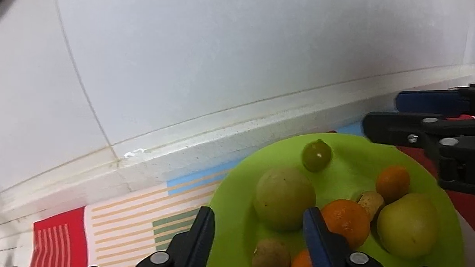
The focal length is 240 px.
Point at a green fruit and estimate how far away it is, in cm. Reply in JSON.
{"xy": [284, 192], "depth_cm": 16.8}
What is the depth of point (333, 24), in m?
0.21
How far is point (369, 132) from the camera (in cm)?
13.1
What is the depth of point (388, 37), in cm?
23.9
